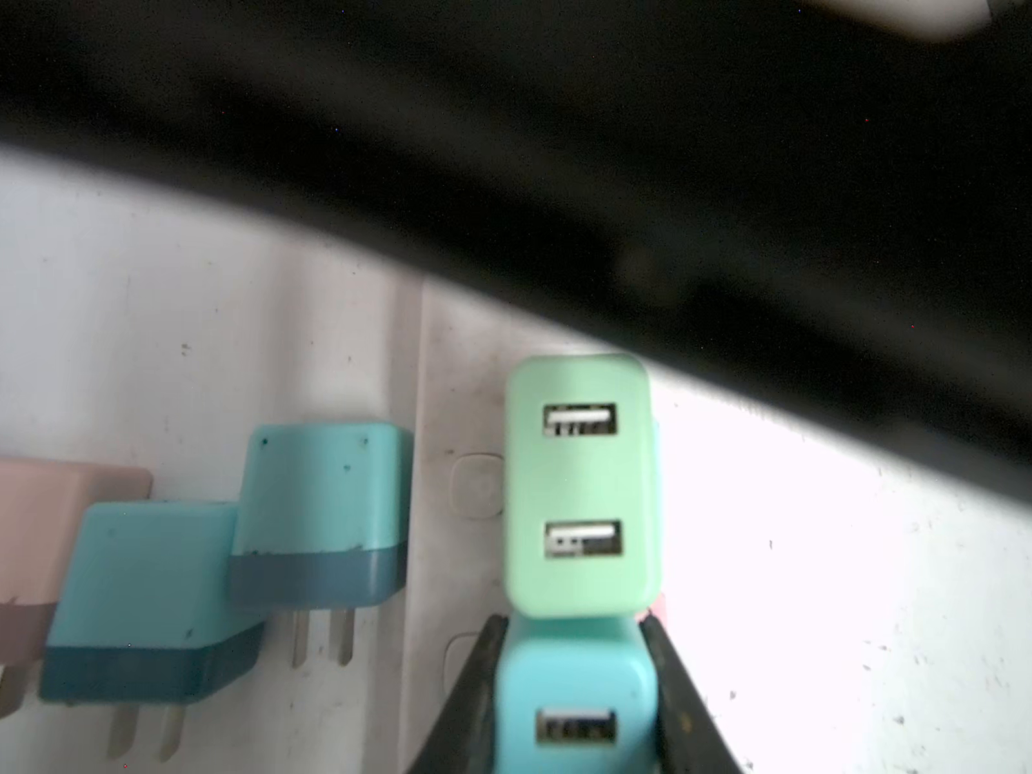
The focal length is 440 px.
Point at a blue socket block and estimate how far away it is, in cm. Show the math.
Position in the image: (575, 673)
Endpoints: (495, 693), (657, 693)
Apparent size = 657 − 495 = 162 px
Actual size ≈ 2.5 cm
Depth = focal length × actual size / apparent size = 440 × 2.5 / 162 = 6.8 cm
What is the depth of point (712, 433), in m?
0.138
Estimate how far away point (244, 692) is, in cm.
11.9
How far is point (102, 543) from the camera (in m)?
0.098
